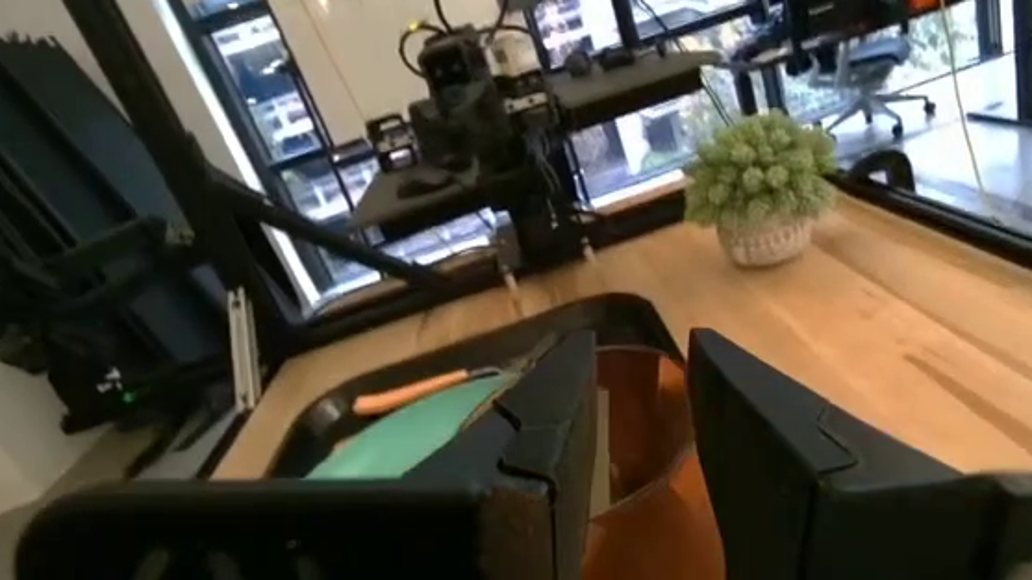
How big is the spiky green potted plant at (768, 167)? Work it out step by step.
True size: about 13.7 cm
Edge pixels: (723, 247), (794, 123)
Size in the image = sqrt((794 - 723)^2 + (247 - 123)^2) = 143 px
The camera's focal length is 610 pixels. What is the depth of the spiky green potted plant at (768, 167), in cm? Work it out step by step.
Depth = focal length * true size / size in the image = 610 * 13.7 / 143 = 58.4 cm
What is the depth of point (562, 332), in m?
0.60
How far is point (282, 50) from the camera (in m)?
3.23
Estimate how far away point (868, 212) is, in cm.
65.5
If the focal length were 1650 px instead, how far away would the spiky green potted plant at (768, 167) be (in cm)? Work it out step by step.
Depth = focal length * true size / size in the image = 1650 * 13.7 / 143 = 158.1 cm
